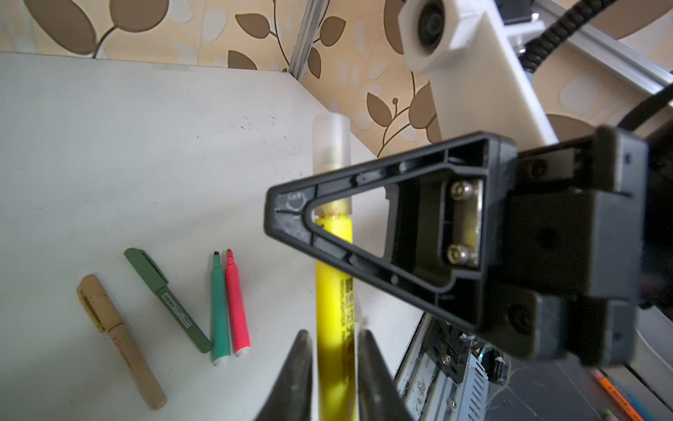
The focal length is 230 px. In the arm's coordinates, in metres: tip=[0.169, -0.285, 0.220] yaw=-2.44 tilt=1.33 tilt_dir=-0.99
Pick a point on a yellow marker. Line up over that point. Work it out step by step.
Yellow marker: at (333, 299)
Going straight down, the gripper lands at: (335, 342)
Offset right in the image: about -0.009 m
Offset up in the image: about 0.006 m
Image right, in the arm's axes = (cos(yaw), sin(yaw)) = (cos(-2.44), sin(-2.44)) = (-0.764, -0.645)
Image up, in the arm's axes = (-sin(yaw), cos(yaw)) = (0.645, -0.764)
Move = offset right * image right + offset up * image up = -0.009 * (-0.764, -0.645) + 0.006 * (0.645, -0.764) = (0.011, 0.001) m
Target = tip + move = (0.169, -0.285) + (0.011, 0.001) = (0.180, -0.284) m
Length of the move = sqrt(0.011^2 + 0.001^2) = 0.011 m
Already lined up (within 0.02 m)? 0.011 < 0.02, so yes
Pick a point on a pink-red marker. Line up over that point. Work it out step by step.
Pink-red marker: at (236, 309)
Going straight down, the gripper lands at: (335, 342)
Offset right in the image: about -0.030 m
Offset up in the image: about 0.088 m
Image right, in the arm's axes = (cos(yaw), sin(yaw)) = (cos(-2.44), sin(-2.44)) = (-0.764, -0.645)
Image up, in the arm's axes = (-sin(yaw), cos(yaw)) = (0.645, -0.764)
Move = offset right * image right + offset up * image up = -0.030 * (-0.764, -0.645) + 0.088 * (0.645, -0.764) = (0.080, -0.048) m
Target = tip + move = (0.169, -0.285) + (0.080, -0.048) = (0.249, -0.333) m
Length of the move = sqrt(0.080^2 + (-0.048)^2) = 0.093 m
Already lined up (within 0.02 m)? 0.093 >= 0.02, so no
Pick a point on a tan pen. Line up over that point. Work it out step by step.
Tan pen: at (120, 338)
Going straight down, the gripper lands at: (335, 342)
Offset right in the image: about -0.119 m
Offset up in the image: about 0.047 m
Image right, in the arm's axes = (cos(yaw), sin(yaw)) = (cos(-2.44), sin(-2.44)) = (-0.764, -0.645)
Image up, in the arm's axes = (-sin(yaw), cos(yaw)) = (0.645, -0.764)
Move = offset right * image right + offset up * image up = -0.119 * (-0.764, -0.645) + 0.047 * (0.645, -0.764) = (0.121, 0.041) m
Target = tip + move = (0.169, -0.285) + (0.121, 0.041) = (0.290, -0.244) m
Length of the move = sqrt(0.121^2 + 0.041^2) = 0.128 m
Already lined up (within 0.02 m)? 0.128 >= 0.02, so no
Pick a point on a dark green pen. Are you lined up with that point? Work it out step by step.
Dark green pen: at (167, 299)
Going straight down, the gripper lands at: (335, 342)
Offset right in the image: about -0.099 m
Offset up in the image: about 0.085 m
Image right, in the arm's axes = (cos(yaw), sin(yaw)) = (cos(-2.44), sin(-2.44)) = (-0.764, -0.645)
Image up, in the arm's axes = (-sin(yaw), cos(yaw)) = (0.645, -0.764)
Move = offset right * image right + offset up * image up = -0.099 * (-0.764, -0.645) + 0.085 * (0.645, -0.764) = (0.130, -0.001) m
Target = tip + move = (0.169, -0.285) + (0.130, -0.001) = (0.299, -0.286) m
Length of the move = sqrt(0.130^2 + (-0.001)^2) = 0.130 m
Lined up (within 0.02 m)? 0.130 >= 0.02, so no
